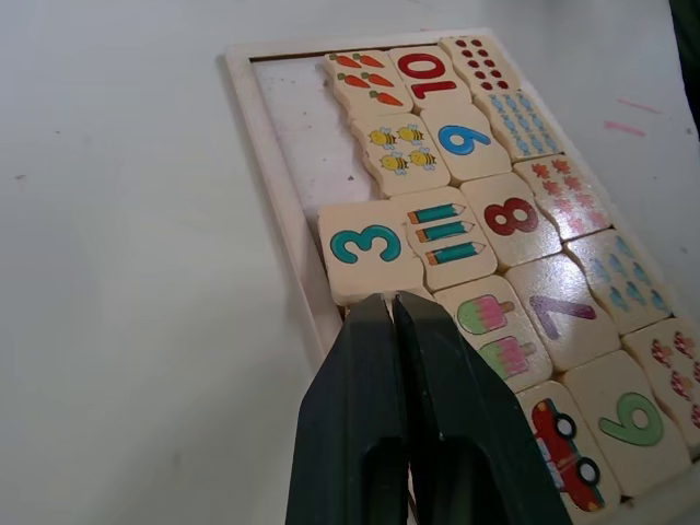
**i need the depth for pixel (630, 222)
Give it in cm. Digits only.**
16.9

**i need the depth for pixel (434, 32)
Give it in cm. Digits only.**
19.8

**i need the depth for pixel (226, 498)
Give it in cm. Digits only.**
10.2

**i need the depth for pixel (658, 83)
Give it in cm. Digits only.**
21.8

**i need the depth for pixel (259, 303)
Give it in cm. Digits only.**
12.5

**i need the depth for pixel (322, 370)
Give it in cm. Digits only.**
7.2

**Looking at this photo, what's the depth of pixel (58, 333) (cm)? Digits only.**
11.1

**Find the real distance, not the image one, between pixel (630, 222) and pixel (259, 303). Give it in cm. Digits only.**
14.7

